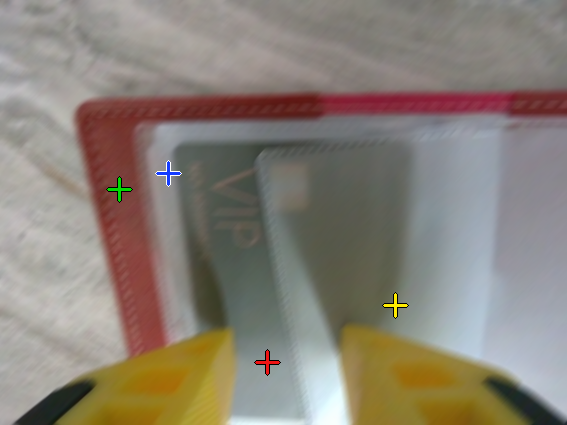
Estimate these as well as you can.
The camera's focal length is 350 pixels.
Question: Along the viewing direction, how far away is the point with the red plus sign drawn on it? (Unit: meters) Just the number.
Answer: 0.103

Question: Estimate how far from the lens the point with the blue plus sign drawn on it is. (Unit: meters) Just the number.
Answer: 0.089

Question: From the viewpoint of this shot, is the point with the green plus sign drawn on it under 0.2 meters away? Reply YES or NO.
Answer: YES

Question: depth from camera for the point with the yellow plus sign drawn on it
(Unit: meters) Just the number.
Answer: 0.093

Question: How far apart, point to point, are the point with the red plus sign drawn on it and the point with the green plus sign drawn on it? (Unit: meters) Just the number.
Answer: 0.066

